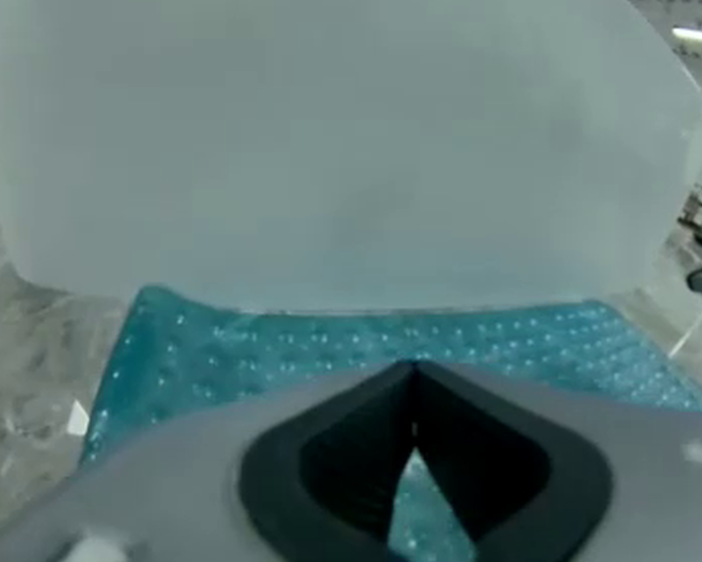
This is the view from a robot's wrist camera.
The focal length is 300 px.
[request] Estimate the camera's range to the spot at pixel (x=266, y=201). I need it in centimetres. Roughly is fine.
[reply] The depth is 33cm.
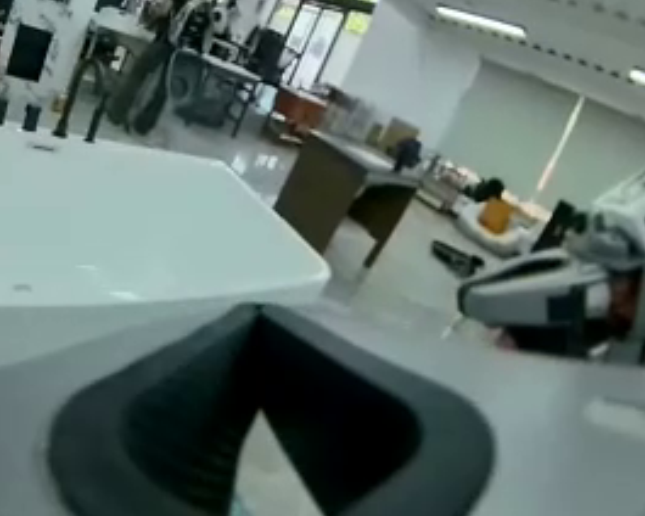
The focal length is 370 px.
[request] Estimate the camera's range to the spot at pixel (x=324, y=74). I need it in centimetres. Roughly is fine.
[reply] The depth is 544cm.
